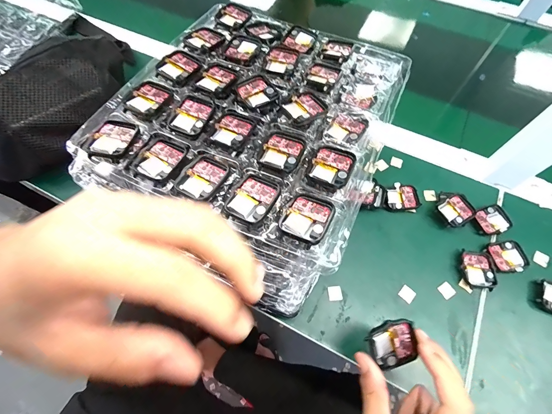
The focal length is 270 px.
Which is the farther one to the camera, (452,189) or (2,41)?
(2,41)

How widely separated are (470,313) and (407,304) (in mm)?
70

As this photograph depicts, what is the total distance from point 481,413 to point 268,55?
0.439 m

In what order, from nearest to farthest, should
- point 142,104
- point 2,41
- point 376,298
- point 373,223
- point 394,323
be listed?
point 394,323, point 142,104, point 376,298, point 373,223, point 2,41

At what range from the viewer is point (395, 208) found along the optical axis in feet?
1.199

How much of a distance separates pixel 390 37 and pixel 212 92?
2679mm

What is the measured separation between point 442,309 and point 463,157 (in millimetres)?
223

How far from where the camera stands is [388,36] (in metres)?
2.355

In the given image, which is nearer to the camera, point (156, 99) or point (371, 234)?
point (156, 99)

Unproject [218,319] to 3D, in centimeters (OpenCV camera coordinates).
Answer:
(-2.4, 4.7, 11.2)

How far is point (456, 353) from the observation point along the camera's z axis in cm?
29.8

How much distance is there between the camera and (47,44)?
0.370 m

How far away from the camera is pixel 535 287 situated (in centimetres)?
32.4

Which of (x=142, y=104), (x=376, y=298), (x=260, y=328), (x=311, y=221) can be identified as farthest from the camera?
(x=260, y=328)

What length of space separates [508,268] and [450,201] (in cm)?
10.1

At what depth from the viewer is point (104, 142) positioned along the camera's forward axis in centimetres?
24.9

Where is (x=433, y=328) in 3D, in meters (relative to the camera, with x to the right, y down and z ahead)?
(0.179, 0.139, 0.309)

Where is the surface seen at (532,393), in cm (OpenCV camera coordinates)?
(26.7, 19.5, 28.4)

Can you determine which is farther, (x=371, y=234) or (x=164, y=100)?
(x=371, y=234)

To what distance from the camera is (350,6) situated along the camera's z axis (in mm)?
1121

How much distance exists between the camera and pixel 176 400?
39.3 cm

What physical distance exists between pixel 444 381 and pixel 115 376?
0.719 feet

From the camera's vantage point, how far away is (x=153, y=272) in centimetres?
10.2
